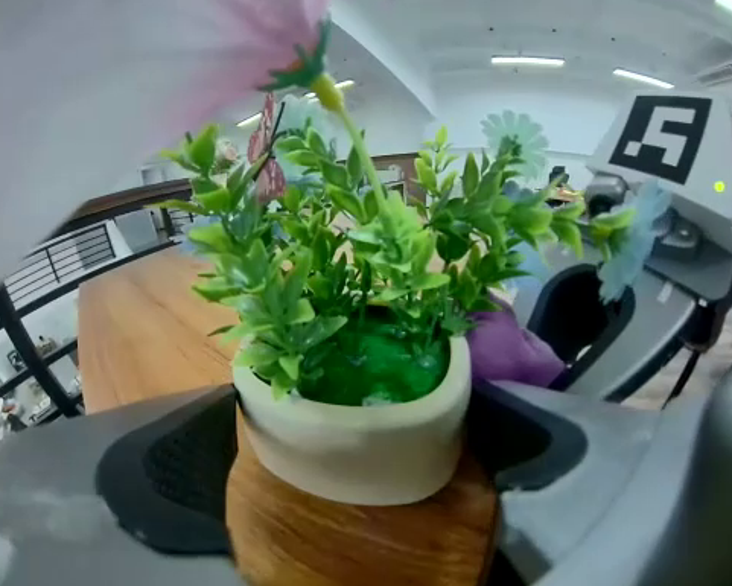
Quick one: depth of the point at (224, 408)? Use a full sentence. Relative to the camera, the point at (224, 408) sits at a depth of 9.0 centimeters.
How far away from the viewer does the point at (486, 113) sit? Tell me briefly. The scene depth at the point at (486, 113) is 339.4 centimeters.
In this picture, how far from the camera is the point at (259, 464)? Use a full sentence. From the viewpoint of this photo, the point at (259, 464) is 11.4 centimeters away.
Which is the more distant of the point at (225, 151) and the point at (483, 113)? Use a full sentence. Between the point at (225, 151) and the point at (483, 113), the object deeper in the scene is the point at (483, 113).
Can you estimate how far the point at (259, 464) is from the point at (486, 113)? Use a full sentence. The point at (259, 464) lies at a distance from the point at (486, 113) of about 537.4 centimeters.
